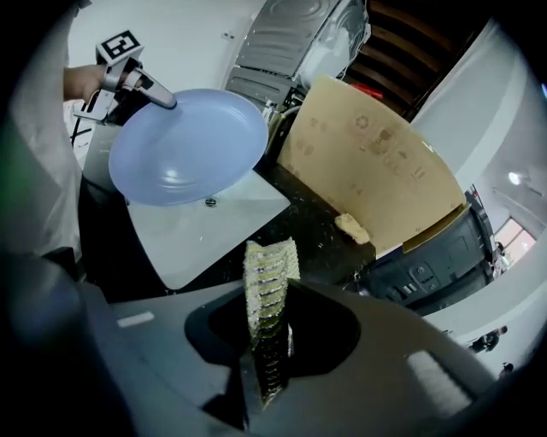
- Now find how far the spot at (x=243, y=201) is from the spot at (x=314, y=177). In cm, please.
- 23.5 centimeters
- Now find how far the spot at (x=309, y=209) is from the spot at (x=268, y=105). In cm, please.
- 30.4 centimeters
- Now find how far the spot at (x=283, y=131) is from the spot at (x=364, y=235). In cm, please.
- 39.3 centimeters
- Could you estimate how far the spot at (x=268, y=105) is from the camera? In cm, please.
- 28.6 centimeters
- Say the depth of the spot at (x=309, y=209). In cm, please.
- 32.0 centimeters
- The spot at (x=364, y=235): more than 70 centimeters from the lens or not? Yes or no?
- no
